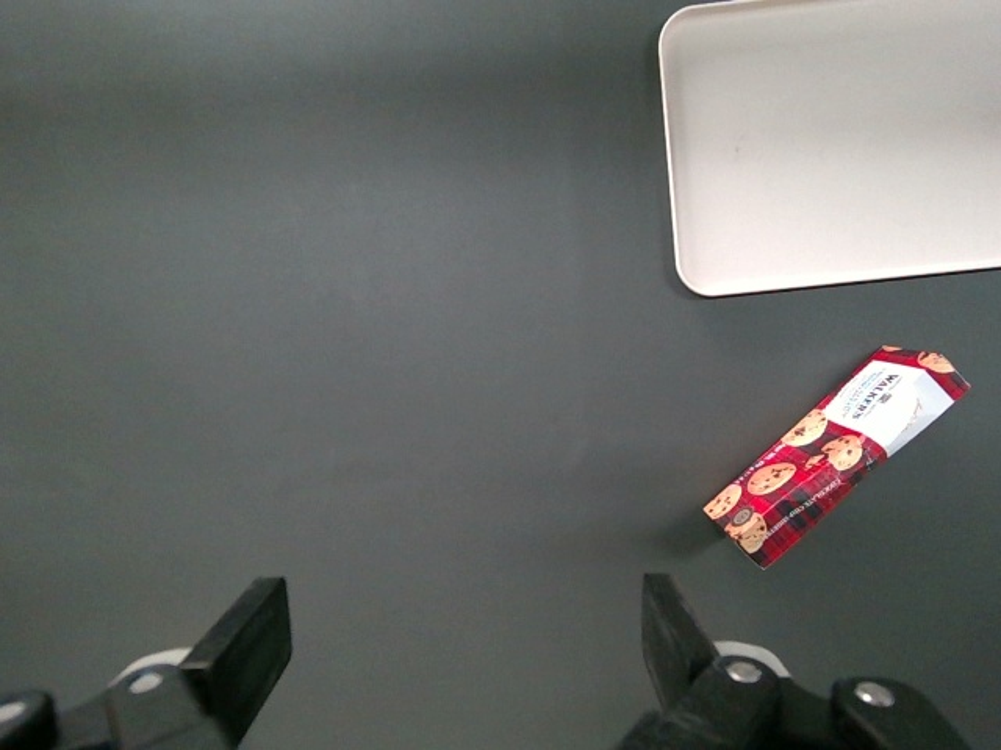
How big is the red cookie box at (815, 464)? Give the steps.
True size ≈ 23.4 cm
Edges: (732, 538), (939, 355)
Size in pixels = √((939 - 732)² + (538 - 355)²) = 276 px
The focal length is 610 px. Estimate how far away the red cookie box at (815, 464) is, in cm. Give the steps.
Depth = focal length · true size / size in pixels = 610 · 23.4 / 276 = 51.7 cm
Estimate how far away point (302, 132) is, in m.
0.58
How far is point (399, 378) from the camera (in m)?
0.60
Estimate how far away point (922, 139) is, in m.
0.57
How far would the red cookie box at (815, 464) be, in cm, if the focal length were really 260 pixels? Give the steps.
Depth = focal length · true size / size in pixels = 260 · 23.4 / 276 = 22.0 cm
